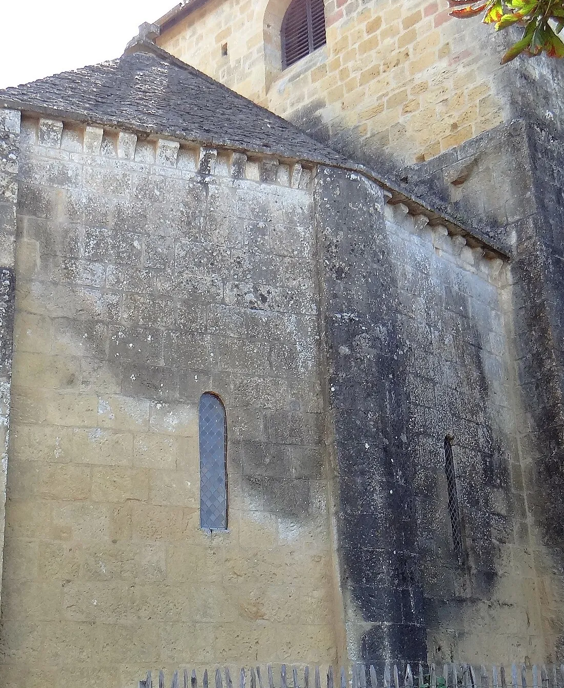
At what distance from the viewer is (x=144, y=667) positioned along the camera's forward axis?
31.8 ft

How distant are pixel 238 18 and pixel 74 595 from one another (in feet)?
40.6

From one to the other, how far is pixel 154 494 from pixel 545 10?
596 cm

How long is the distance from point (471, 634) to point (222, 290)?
4.50 meters

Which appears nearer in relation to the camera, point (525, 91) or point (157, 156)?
point (157, 156)

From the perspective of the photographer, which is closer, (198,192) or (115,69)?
(198,192)

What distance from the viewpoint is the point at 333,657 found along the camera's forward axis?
10.4 m

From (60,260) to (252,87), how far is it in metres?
9.09

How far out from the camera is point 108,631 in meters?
9.66

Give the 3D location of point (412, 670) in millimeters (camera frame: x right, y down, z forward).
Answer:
(1167, 2894, 10354)

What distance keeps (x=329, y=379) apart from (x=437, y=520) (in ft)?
7.29

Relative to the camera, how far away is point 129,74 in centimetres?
1349

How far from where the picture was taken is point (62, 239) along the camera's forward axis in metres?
10.5

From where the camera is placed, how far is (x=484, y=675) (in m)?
10.3

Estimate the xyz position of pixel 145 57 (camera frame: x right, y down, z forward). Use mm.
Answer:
(-1819, -3823, 15012)

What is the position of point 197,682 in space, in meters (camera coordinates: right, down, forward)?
(-0.69, 2.76, 9.55)

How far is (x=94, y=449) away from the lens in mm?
10052

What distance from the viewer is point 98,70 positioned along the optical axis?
13164 millimetres

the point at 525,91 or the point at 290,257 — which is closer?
the point at 290,257

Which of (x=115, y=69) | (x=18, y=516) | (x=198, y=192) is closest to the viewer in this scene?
(x=18, y=516)

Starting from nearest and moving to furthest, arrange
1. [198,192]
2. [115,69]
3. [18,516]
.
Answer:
[18,516]
[198,192]
[115,69]

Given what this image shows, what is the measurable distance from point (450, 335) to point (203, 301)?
11.7 ft

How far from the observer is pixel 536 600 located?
1342 centimetres
